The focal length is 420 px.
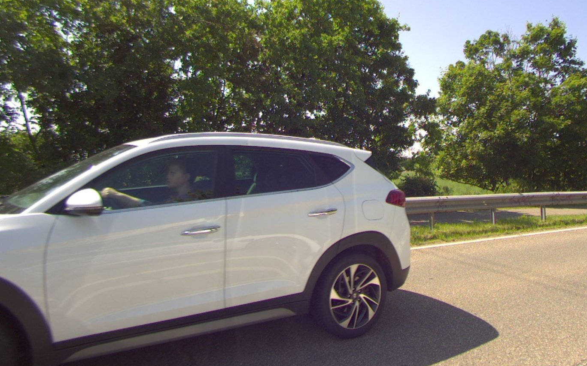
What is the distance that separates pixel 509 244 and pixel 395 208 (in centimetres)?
478

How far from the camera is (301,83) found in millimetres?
12727

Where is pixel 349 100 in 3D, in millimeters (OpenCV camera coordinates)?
(1780, -2509, 13105)

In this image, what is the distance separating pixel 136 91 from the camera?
11.1 meters

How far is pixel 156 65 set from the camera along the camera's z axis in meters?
12.3

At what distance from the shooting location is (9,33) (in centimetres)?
973

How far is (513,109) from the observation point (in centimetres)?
1817

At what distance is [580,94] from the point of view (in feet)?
67.2

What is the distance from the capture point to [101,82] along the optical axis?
405 inches

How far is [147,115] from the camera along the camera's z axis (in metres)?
12.7

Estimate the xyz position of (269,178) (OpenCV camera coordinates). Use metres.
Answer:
(-0.20, -0.04, 3.64)

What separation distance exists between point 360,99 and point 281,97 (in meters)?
3.17

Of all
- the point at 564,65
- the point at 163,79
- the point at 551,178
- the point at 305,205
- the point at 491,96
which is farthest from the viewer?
the point at 551,178

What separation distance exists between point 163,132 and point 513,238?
881 centimetres

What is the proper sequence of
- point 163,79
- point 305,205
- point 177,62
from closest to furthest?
point 305,205 → point 177,62 → point 163,79

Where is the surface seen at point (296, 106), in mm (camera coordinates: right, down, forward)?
(88, -2222, 12686)

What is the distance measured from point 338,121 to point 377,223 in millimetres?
10288

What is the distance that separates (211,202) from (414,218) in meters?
1.90

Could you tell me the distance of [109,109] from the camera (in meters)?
11.2

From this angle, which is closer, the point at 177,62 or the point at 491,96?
the point at 177,62

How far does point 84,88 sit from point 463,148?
17.7m

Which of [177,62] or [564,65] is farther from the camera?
[564,65]
